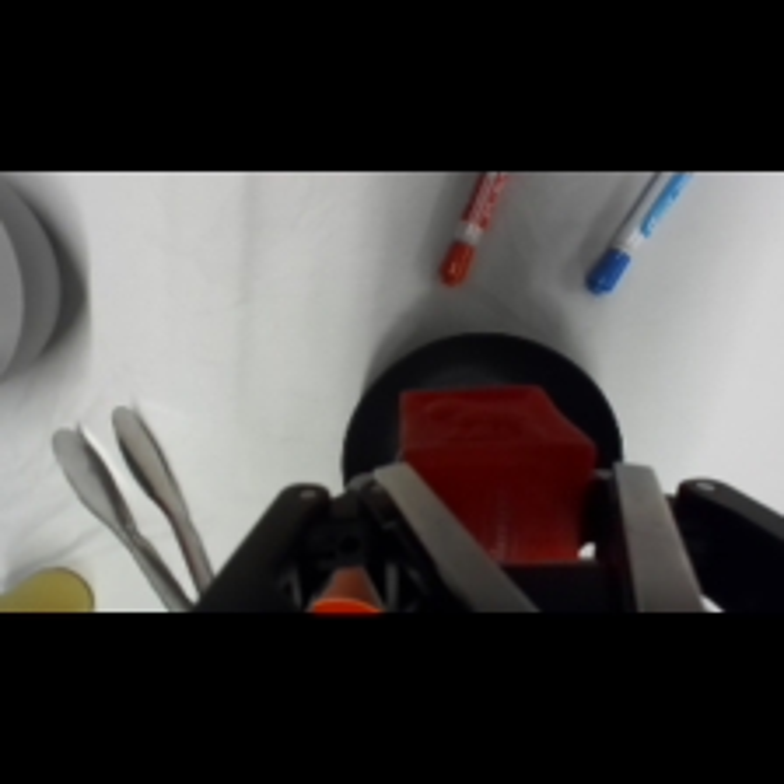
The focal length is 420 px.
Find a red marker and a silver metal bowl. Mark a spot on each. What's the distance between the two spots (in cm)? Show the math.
Red marker: pixel (488, 190), depth ≈ 27.0 cm
Silver metal bowl: pixel (29, 264), depth ≈ 25.6 cm
Difference across the image ≈ 28.6 cm
Depth difference = 27.0 - 25.6 = 1.4 cm
Distance = √(difference across the image² + depth difference²) = √(28.6² + 1.4²) = 28.6 cm
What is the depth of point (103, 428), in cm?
33.8
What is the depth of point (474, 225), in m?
0.277
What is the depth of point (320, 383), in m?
0.322
